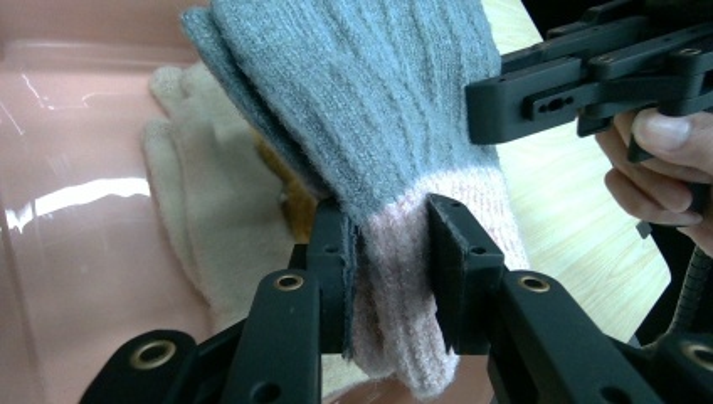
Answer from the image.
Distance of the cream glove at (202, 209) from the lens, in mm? 179 mm
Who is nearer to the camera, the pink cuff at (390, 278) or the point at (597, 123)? the pink cuff at (390, 278)
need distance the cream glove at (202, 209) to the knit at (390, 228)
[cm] 12.1 cm
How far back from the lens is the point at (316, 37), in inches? 3.7 in
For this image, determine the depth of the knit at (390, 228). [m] 0.093 m
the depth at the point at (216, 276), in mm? 177 mm
